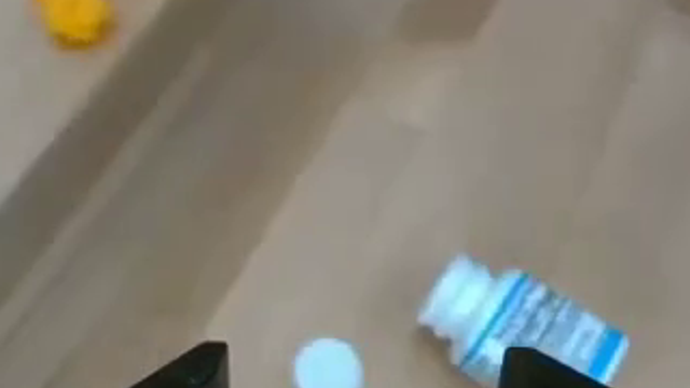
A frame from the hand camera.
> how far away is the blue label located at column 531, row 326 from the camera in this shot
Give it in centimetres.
30.5 centimetres
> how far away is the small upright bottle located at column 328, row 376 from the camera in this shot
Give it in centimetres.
26.6 centimetres
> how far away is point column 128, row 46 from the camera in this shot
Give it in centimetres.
22.9 centimetres
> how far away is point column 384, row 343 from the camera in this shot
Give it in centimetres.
33.7 centimetres
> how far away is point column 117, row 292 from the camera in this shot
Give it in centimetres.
33.8 centimetres
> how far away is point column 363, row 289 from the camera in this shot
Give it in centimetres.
35.0 centimetres
